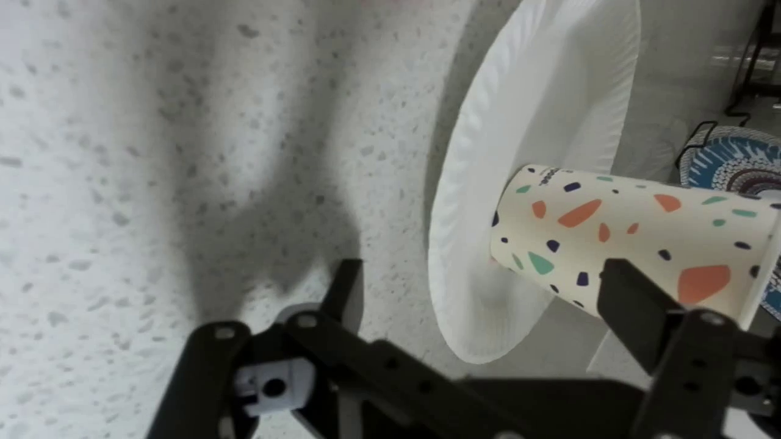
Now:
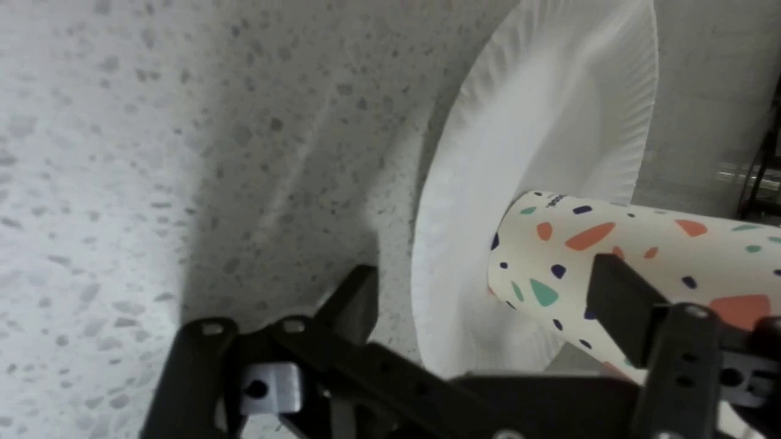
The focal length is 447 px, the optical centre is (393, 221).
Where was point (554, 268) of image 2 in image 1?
[549, 243]
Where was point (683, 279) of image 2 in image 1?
[660, 252]
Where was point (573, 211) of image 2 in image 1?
[564, 188]
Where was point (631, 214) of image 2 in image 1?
[615, 190]
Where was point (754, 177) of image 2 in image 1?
[749, 58]
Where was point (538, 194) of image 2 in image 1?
[531, 170]
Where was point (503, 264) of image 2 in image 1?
[503, 239]
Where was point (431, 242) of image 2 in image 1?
[445, 242]
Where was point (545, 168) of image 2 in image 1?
[537, 140]
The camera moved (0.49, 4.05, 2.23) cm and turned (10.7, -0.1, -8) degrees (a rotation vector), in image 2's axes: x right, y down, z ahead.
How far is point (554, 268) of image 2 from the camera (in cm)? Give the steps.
In image 1: (549, 243)
Lens distortion: small
Without the rotation = (549, 243) rotated by (-10.7, 0.1, 8) degrees = (544, 351)
Disparity in y = 351 - 268 = 83 px
Pixels from centre = 351 - 221 = 130 px
Depth = (focal length * move down - pixels from centre * move ahead) / disparity = (447 * 4.05 - 130 * 2.23) / 83 = (1810.35 - 289.9) / 83 = 1520.45 / 83 = 18.3 cm
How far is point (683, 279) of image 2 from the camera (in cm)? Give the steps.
In image 1: (660, 252)
Lens distortion: small
Without the rotation = (660, 252) rotated by (-10.7, 0.1, 8) degrees = (658, 377)
Disparity in y = 377 - 279 = 98 px
Pixels from centre = 377 - 221 = 156 px
Depth = (focal length * move down - pixels from centre * move ahead) / disparity = (447 * 4.05 - 156 * 2.23) / 98 = (1810.35 - 347.88) / 98 = 1462.47 / 98 = 14.9 cm
